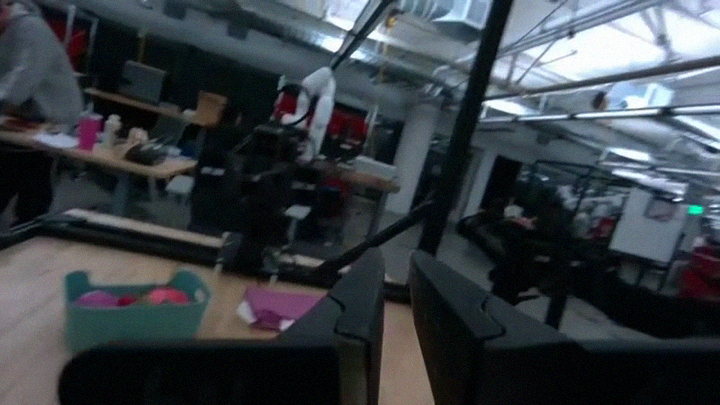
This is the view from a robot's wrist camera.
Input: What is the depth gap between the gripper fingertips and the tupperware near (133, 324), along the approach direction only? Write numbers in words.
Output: twenty-four centimetres
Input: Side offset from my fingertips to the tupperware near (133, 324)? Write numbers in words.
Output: left twenty-seven centimetres
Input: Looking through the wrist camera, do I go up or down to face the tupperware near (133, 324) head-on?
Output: down
